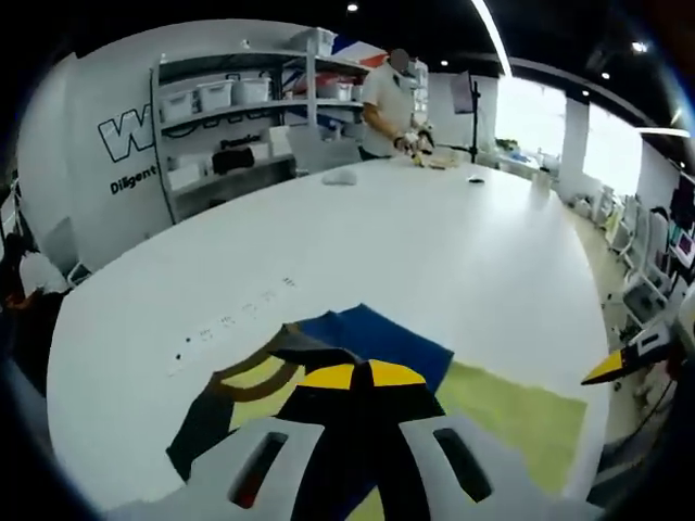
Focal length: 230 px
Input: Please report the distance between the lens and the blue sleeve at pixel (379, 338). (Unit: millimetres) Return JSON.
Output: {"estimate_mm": 281}
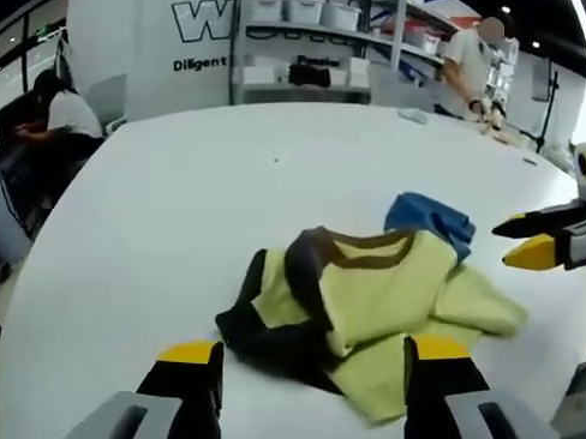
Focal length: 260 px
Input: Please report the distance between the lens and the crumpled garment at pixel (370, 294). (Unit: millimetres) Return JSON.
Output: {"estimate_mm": 219}
